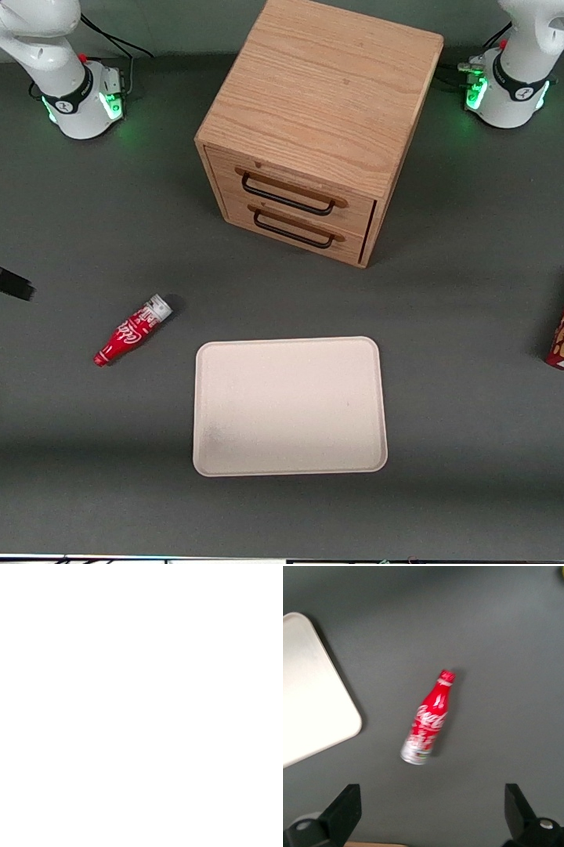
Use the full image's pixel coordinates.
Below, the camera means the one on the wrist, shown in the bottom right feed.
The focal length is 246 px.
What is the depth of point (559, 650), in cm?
45.0
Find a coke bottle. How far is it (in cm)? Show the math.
Location: (429, 718)
Edge pixels: (411, 764), (449, 670)
Size in the image = √((449 − 411)² + (764 − 670)²) = 101 px
Real size ≈ 18.9 cm
Depth = focal length × real size ÷ size in the image = 246 × 18.9 ÷ 101 = 46.0 cm
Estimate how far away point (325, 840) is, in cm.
8.2
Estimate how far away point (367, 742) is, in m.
0.518
